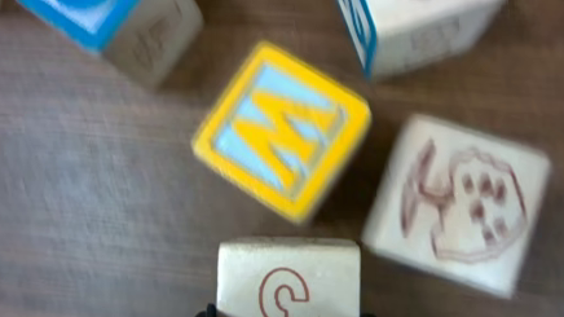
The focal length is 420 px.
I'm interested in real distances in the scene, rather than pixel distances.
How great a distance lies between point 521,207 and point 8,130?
14.7 cm

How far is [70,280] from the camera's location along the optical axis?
12.4 cm

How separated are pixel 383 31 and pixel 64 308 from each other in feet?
0.384

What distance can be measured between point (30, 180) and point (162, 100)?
0.158 ft

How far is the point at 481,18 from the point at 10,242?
0.147m

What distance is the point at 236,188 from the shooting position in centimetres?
12.3

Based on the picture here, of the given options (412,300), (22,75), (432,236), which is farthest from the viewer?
(22,75)

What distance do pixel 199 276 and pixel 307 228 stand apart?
3.4 cm

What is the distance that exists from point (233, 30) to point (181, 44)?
1.7 centimetres

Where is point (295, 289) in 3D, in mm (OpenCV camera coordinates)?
(3, 27, 85)

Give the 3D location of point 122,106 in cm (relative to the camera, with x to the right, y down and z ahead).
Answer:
(-4.9, -1.6, 13.2)

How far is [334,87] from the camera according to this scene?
0.093 m

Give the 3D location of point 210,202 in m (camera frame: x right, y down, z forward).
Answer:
(-0.021, 0.013, 0.123)

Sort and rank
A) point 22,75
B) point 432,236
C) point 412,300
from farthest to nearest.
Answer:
point 22,75 → point 412,300 → point 432,236

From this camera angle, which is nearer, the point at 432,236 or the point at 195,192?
the point at 432,236

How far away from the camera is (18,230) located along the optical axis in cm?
12.8

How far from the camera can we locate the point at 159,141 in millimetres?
128

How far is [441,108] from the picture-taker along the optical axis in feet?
0.394

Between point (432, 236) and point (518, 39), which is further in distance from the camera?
point (518, 39)

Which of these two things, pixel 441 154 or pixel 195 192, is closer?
pixel 441 154

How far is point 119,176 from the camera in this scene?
0.128m

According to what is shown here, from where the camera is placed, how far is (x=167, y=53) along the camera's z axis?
124mm

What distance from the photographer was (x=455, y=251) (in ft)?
0.278
